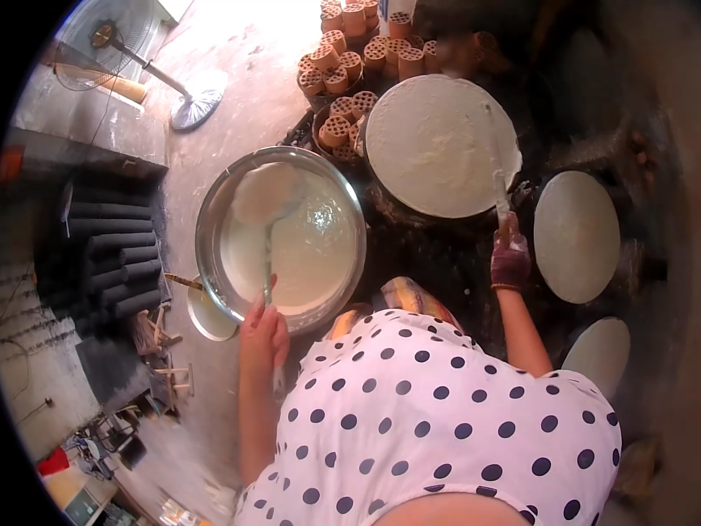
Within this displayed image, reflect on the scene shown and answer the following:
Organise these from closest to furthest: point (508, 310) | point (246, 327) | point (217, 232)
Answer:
point (246, 327) → point (508, 310) → point (217, 232)

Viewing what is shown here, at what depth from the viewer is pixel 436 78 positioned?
0.540 m

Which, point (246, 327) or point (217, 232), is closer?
point (246, 327)

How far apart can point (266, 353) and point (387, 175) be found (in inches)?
17.32

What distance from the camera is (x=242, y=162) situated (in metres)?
0.724

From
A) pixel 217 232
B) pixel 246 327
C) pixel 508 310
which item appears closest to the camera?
pixel 246 327

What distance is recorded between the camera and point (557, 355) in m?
0.578

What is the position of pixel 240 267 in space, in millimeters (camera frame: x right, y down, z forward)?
(-393, 15, 894)

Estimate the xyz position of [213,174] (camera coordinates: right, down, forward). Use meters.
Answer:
(-0.863, -0.537, 1.440)

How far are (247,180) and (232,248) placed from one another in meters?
0.647

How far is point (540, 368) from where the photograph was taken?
352 millimetres

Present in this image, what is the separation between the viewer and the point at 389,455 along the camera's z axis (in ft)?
0.657

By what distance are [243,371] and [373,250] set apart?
3.666 ft

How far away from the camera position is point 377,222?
4.556 ft

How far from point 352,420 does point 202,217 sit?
75.3 centimetres

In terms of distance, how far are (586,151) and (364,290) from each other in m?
1.262

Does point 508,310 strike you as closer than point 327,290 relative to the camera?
Yes

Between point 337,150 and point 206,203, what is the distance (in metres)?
0.522

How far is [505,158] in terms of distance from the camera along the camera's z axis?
529 millimetres

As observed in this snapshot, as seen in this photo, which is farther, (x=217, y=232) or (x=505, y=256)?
(x=217, y=232)

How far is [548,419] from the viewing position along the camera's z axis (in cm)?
15.7

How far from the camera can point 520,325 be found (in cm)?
41.2

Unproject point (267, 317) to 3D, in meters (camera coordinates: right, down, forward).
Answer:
(-0.118, 0.075, 0.359)
